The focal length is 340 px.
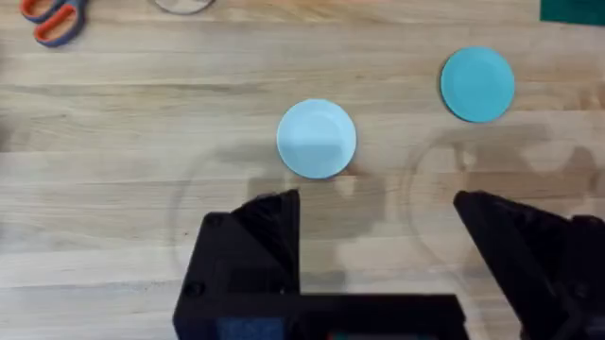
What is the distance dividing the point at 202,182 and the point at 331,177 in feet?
0.605

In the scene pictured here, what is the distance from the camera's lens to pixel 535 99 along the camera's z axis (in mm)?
530

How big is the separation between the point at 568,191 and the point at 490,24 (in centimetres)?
28.5

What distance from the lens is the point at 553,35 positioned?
536 millimetres

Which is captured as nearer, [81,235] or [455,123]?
[81,235]

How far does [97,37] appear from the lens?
48.2 cm

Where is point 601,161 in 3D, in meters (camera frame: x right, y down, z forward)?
(0.471, -0.018, 0.536)

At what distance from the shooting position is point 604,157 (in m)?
0.537

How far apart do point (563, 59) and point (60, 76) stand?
2.447 feet

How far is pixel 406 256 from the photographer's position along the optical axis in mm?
509

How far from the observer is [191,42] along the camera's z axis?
1.615 ft

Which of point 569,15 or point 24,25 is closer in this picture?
point 24,25

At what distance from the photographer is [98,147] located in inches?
18.82

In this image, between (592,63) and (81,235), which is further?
(592,63)

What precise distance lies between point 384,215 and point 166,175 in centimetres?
31.8

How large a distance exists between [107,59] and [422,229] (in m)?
0.514

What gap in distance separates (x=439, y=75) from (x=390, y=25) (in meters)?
0.103

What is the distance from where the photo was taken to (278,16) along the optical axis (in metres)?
0.503

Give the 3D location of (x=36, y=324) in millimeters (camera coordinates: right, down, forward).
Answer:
(-357, 205, 467)

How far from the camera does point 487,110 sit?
51.8 centimetres

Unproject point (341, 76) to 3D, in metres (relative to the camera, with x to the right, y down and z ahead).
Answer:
(0.062, -0.144, 0.508)
